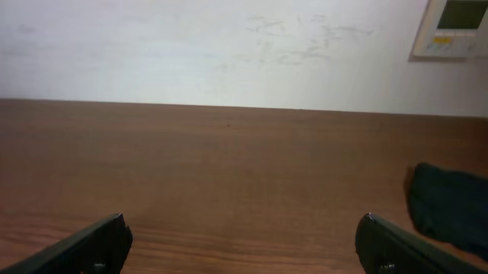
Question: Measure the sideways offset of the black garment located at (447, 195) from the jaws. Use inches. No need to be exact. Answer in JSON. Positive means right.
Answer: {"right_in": 11}

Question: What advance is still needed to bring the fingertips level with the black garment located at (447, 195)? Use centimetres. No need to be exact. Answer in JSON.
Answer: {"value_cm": 21}

